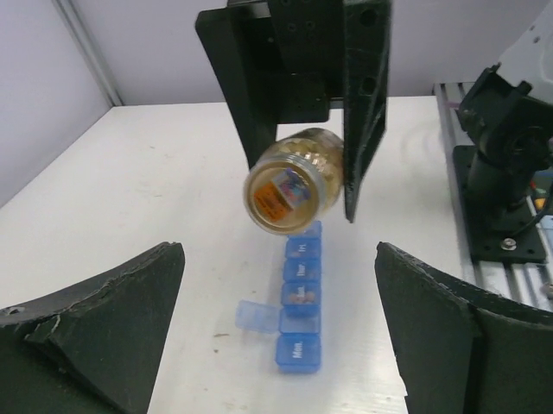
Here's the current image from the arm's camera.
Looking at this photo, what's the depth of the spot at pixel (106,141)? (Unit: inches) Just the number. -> 26.6
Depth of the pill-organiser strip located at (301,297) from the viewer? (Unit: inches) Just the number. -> 13.1
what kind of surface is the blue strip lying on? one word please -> table
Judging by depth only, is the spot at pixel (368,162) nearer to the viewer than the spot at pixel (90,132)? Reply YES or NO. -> YES
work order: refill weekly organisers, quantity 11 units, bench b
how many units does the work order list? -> 11 units
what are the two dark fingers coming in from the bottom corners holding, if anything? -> nothing, they're open and empty
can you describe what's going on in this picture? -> a black robot gripper at the top is holding a small clear container with a see-through round end and something orange inside. below it, a blue strip of small compartments lies on a white surface, with one lid flipped open to the side. two dark gripper fingers also reach in from the bottom corners, and there's more black equipment on a metal rail at the right.
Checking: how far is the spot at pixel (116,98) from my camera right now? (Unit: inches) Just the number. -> 31.9
